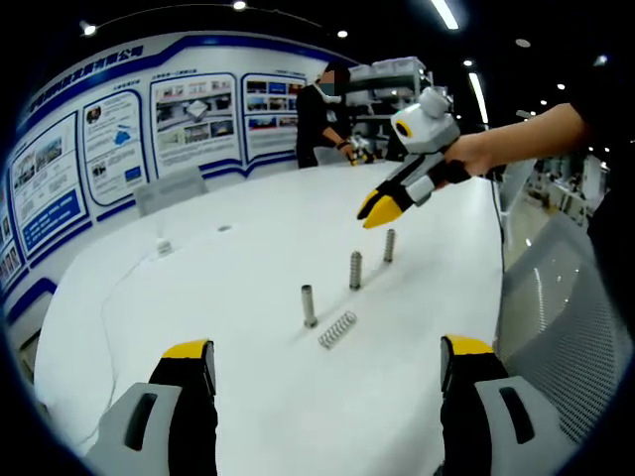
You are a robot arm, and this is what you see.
Query: I'm trying to figure out if the point at (x=320, y=403) or the point at (x=201, y=116) is closer to the camera. Which?
Result: point at (x=320, y=403)
Query: At which pixel can you see a loose spring, and how far away, in centimetres?
Result: (x=337, y=330), 22.5 centimetres
Query: how far away is the point at (x=234, y=299) from the point at (x=288, y=150)
Measure in centimetres. Number only.
Result: 256.4
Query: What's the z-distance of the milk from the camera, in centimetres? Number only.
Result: Not in this picture.
